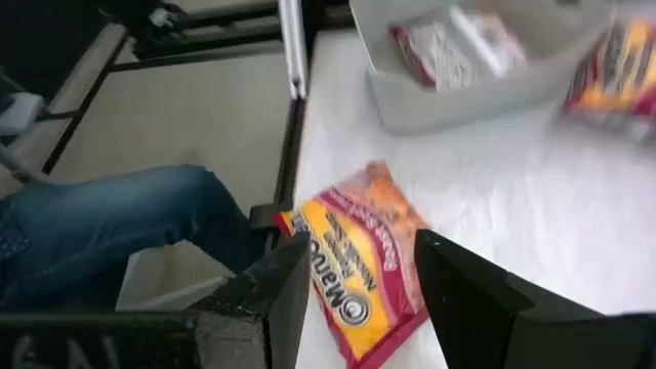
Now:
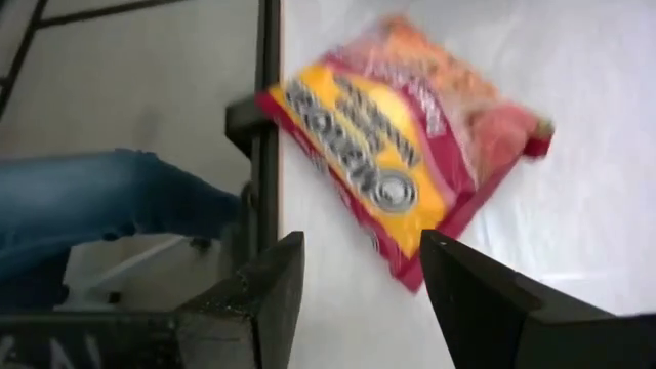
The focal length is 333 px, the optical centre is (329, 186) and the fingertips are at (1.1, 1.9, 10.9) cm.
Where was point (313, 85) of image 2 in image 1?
[310, 217]
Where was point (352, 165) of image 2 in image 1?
[328, 285]
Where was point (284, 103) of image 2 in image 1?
[289, 225]
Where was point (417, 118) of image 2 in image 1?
[378, 255]
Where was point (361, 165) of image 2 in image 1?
[334, 285]
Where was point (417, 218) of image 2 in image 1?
[368, 331]
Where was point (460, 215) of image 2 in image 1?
[401, 332]
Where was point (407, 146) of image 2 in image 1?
[368, 275]
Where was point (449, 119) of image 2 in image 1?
[400, 259]
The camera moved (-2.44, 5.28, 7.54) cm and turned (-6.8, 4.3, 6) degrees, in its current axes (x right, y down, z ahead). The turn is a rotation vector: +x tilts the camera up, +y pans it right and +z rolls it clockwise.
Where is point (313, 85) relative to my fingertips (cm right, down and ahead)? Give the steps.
In image 1: (310, 217)
Lens distortion: small
Without the rotation = (310, 217) rotated by (6.8, -4.3, -6) degrees = (286, 181)
Shift in y = 181 − 85 = 96 px
Pixels from centre = 181 − 186 = -5 px
Depth = (focal length × move down − pixels from centre × move ahead) / shift = (333 × 5.28 − (-5) × 7.54) / 96 = (1758.24 − (-37.7)) / 96 = 1795.94 / 96 = 18.7 cm
Right of the camera = (x − centre x) × depth / focal length = (313 − 329) × 18.7 / 333 = -0.9 cm
Down from the camera = (y − centre y) × depth / focal length = (85 − 186) × 18.7 / 333 = -5.7 cm
Offset = (right, down, depth) − fingertips = (-0.9, -5.7, 18.7) − (1.1, 1.9, 10.9) = (-2.0, -7.6, 7.8) cm
Between the fingers? no
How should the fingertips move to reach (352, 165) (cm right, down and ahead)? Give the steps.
In image 1: (328, 285)
Lens distortion: small
Without the rotation = (328, 285) rotated by (6.8, -4.3, -6) degrees = (311, 244)
Shift in y = 244 − 165 = 79 px
Pixels from centre = 244 − 186 = 58 px
Depth = (focal length × move down − pixels from centre × move ahead) / shift = (333 × 5.28 − 58 × 7.54) / 79 = (1758.24 − 437.32) / 79 = 1320.92 / 79 = 16.7 cm
Right of the camera = (x − centre x) × depth / focal length = (352 − 329) × 16.7 / 333 = 1.2 cm
Down from the camera = (y − centre y) × depth / focal length = (165 − 186) × 16.7 / 333 = -1.1 cm
Offset = (right, down, depth) − fingertips = (1.2, -1.1, 16.7) − (1.1, 1.9, 10.9) = (0.1, -3.0, 5.8) cm
Between the fingers? no
